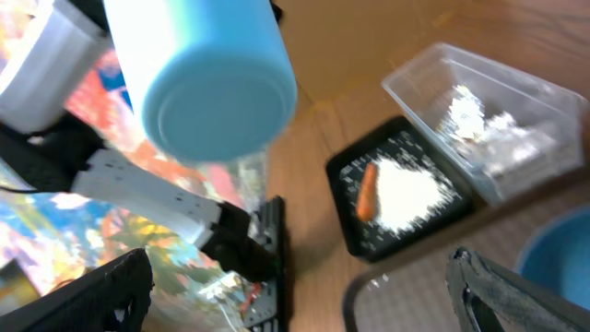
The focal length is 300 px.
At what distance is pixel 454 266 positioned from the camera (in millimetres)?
92

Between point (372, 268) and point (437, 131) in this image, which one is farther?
point (437, 131)

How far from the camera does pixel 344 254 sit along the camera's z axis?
0.49 meters

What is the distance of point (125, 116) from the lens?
1018 mm

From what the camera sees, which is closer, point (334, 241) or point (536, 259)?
point (536, 259)

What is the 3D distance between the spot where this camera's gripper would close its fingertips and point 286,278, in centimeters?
47.0

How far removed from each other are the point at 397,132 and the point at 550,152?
0.938ft

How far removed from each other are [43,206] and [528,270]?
61.08 inches

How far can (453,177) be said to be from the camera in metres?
0.44

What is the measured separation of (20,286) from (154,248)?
23.80 inches

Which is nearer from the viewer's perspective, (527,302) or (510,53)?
(527,302)

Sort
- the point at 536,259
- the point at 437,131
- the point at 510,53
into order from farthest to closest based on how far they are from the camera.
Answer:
the point at 510,53 → the point at 437,131 → the point at 536,259

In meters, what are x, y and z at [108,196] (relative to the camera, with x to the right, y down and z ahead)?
(-0.254, 0.045, 0.410)

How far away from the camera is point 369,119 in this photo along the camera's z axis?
72.4cm

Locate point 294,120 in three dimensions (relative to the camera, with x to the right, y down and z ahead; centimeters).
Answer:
(0.8, -14.9, 101.5)

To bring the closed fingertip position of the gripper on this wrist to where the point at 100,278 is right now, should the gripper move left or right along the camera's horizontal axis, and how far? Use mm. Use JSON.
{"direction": "left", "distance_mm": 47}

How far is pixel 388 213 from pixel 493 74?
0.26 m

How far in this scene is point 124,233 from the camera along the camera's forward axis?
1.30m

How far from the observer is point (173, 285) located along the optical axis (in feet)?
4.74

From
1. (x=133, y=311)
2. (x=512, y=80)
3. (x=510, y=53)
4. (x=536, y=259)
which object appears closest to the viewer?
(x=133, y=311)

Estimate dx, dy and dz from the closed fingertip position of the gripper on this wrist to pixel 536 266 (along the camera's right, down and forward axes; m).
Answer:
(0.232, 0.062, 0.186)

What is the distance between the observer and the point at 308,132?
88.0cm

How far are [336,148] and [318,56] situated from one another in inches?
12.87

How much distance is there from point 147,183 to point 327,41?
2.152ft

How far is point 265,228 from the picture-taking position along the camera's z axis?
638mm

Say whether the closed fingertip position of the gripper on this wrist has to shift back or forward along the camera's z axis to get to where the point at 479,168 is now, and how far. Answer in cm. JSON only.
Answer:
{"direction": "forward", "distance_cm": 23.9}

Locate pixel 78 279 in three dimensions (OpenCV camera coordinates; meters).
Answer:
(-0.052, 0.028, 0.072)
